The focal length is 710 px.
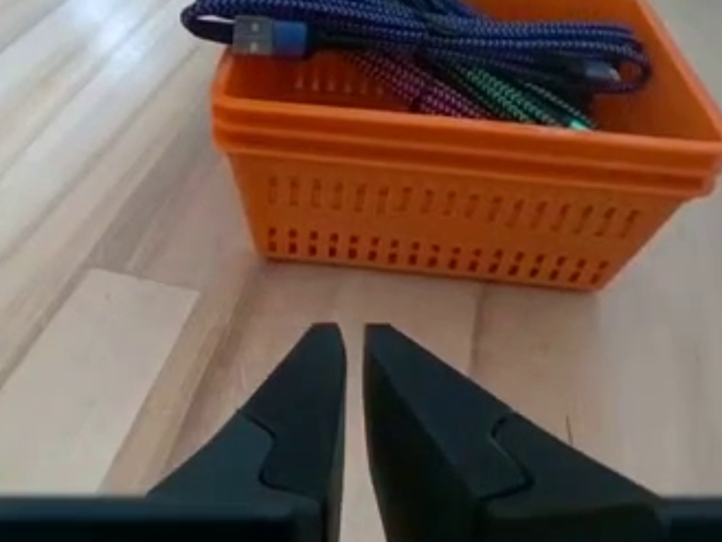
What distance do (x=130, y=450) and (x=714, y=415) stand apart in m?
0.177

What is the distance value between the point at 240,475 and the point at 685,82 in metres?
0.223

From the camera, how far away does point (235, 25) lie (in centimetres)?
21.0

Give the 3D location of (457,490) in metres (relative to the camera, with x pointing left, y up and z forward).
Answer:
(-0.008, -0.020, 0.065)

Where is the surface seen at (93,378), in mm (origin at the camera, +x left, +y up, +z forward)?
(83, -33, 213)

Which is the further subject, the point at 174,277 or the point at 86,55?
the point at 86,55

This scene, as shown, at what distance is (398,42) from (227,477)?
0.636 feet

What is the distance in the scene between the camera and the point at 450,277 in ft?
0.866

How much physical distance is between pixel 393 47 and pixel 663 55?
0.312 feet

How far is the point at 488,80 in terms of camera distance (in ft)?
0.796

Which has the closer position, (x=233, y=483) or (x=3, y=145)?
(x=233, y=483)

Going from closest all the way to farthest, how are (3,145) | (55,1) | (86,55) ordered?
(3,145)
(86,55)
(55,1)

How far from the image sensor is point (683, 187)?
0.214 metres

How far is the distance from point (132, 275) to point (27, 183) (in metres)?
0.073

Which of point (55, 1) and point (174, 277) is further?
point (55, 1)

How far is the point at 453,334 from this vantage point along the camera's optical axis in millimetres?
244

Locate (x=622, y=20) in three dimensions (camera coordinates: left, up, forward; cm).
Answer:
(-10.1, 9.8, 28.2)

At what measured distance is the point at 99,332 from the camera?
226 mm

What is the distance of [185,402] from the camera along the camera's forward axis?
0.694ft

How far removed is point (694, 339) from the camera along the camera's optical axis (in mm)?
256

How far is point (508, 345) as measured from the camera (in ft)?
0.799

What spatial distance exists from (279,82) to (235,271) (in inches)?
2.71

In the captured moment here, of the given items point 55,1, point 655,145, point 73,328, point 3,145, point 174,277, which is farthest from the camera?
point 55,1
